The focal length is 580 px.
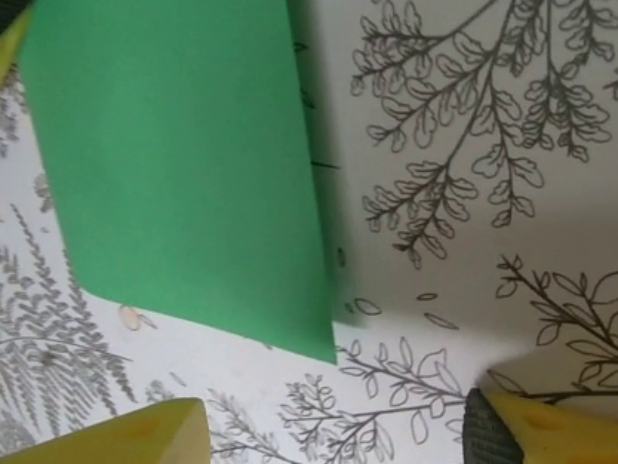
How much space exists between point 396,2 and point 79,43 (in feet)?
0.263

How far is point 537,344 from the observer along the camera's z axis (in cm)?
8.2

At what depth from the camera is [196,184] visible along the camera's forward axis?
0.117 metres

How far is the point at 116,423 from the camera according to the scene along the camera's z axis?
0.081m

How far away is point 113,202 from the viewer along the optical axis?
0.459 feet

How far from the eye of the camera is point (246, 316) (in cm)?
12.2

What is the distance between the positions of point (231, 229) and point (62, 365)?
122mm

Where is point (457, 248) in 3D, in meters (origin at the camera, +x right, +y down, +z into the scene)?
(0.022, 0.002, 0.085)

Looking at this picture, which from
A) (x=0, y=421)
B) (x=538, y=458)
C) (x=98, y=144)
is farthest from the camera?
(x=0, y=421)

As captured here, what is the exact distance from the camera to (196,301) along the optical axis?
0.132 metres

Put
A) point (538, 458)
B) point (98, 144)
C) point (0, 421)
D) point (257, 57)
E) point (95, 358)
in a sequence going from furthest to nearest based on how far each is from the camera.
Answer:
point (0, 421) → point (95, 358) → point (98, 144) → point (257, 57) → point (538, 458)

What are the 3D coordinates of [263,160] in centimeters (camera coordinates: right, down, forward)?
(-0.8, -1.3, 10.2)

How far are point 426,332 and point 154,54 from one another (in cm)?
7.2

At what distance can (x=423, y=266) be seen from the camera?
9.0 cm

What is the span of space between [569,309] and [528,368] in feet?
0.041

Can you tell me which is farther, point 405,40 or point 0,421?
point 0,421

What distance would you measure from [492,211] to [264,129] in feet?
0.136

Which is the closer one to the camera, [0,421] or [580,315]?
[580,315]

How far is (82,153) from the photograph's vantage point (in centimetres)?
14.1

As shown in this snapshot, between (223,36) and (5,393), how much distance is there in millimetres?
227

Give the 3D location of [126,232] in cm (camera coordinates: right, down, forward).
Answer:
(-4.3, 0.0, 14.0)

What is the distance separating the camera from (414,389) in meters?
0.101
